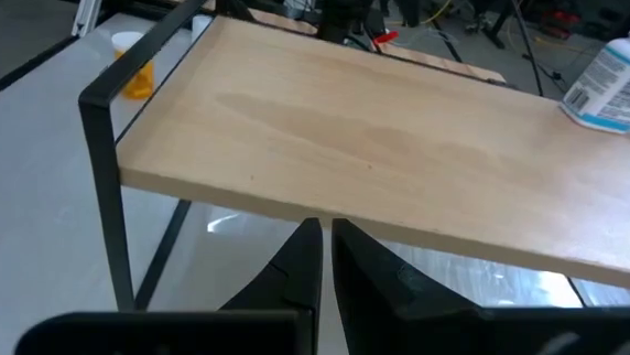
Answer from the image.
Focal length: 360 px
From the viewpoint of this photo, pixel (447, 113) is 25.5 centimeters away.
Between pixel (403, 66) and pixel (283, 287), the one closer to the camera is pixel (283, 287).
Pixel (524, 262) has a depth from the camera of 17.2 centimeters.
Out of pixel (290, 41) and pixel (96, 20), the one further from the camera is pixel (96, 20).
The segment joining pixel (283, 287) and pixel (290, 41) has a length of 25.6 centimeters.
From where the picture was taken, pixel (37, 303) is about 23.3 centimeters away.
